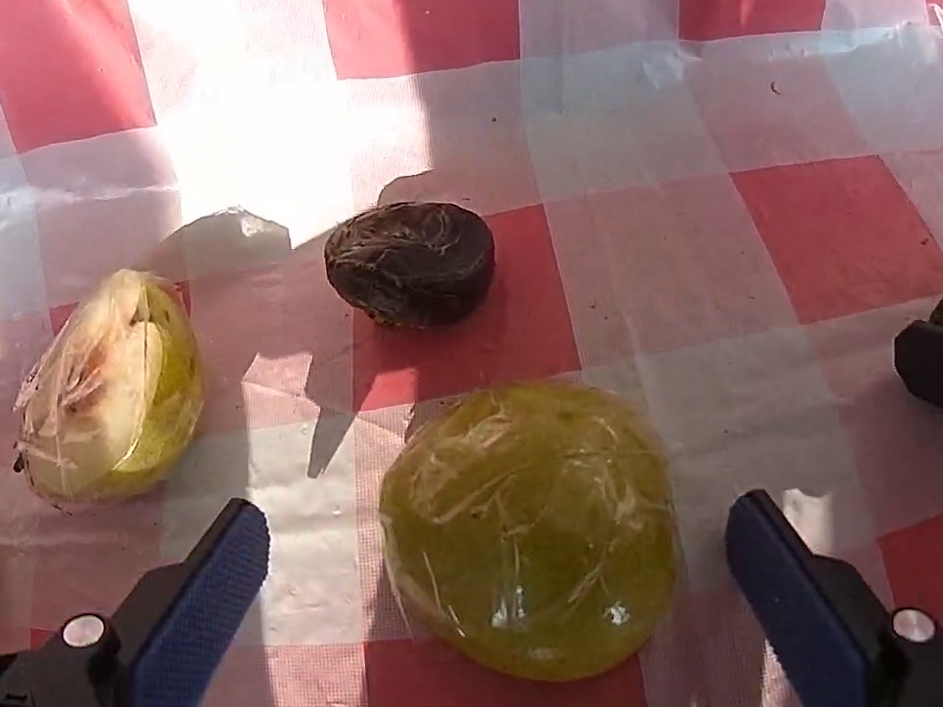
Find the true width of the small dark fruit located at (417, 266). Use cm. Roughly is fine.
Roughly 4 cm.
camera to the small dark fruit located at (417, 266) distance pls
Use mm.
Maybe 136 mm.
